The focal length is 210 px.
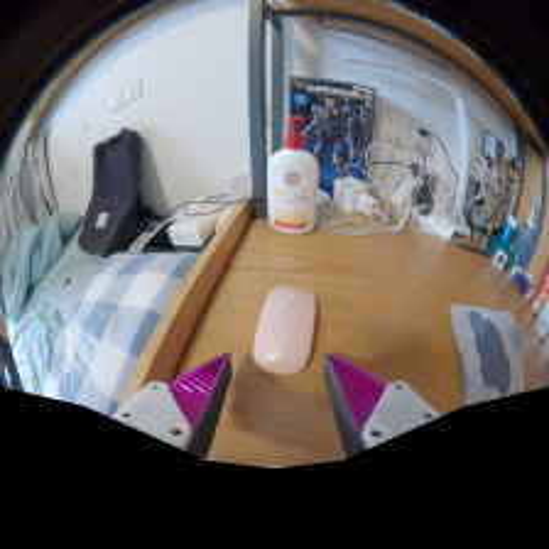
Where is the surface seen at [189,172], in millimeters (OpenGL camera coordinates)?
(-284, 337, -619)

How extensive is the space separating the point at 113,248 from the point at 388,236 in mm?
787

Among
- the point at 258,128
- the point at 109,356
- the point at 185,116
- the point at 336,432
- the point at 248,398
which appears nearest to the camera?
the point at 336,432

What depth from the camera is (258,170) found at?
35.6 cm

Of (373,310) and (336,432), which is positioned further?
(373,310)

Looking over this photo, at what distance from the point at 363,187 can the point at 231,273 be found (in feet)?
1.13

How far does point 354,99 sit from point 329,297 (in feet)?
1.41

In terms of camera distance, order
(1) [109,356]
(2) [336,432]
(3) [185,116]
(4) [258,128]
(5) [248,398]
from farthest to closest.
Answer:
(3) [185,116] → (4) [258,128] → (1) [109,356] → (5) [248,398] → (2) [336,432]

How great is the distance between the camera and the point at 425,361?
0.20 m

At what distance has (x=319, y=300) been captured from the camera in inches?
10.99

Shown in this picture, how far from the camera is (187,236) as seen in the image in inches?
20.06

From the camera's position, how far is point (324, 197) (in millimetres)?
479

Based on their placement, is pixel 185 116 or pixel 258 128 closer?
pixel 258 128

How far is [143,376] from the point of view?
0.519 ft

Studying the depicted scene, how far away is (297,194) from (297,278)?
0.14m

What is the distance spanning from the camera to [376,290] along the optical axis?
0.944ft

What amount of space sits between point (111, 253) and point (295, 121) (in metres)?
0.67

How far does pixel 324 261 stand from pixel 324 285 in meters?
0.05

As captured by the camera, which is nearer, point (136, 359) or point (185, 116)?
point (136, 359)

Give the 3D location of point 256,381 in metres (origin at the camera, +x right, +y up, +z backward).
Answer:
(-0.020, -0.111, -0.202)

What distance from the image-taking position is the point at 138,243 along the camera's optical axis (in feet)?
1.97

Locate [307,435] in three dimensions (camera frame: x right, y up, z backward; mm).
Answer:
(31, -152, -157)

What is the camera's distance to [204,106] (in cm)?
45.3
